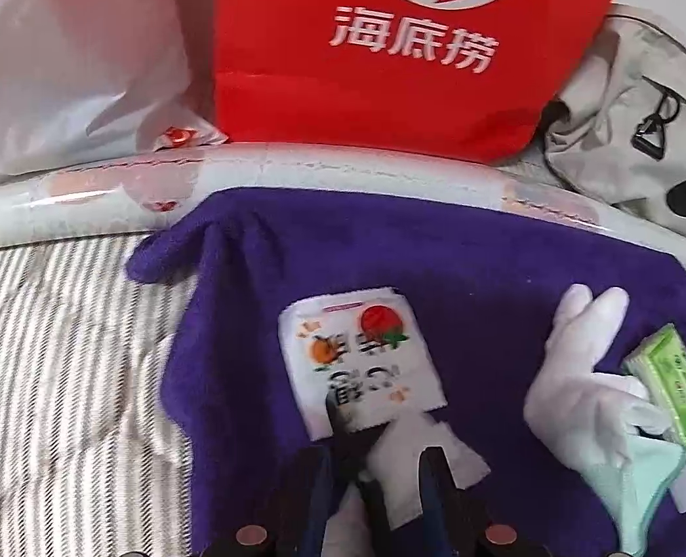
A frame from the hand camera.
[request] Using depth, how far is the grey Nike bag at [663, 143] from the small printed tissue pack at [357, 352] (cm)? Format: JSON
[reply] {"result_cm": 29.8}
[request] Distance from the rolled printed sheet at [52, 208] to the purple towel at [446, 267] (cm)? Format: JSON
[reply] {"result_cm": 21.1}
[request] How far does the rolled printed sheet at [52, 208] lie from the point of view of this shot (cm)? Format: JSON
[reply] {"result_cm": 16.7}
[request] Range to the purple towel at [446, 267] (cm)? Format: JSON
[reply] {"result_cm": 20.8}
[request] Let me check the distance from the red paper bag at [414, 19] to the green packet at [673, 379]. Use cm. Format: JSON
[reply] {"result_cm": 25.9}
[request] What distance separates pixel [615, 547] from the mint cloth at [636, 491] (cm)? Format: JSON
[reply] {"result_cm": 3.1}
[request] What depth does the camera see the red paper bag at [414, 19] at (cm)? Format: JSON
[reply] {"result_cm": 19.3}
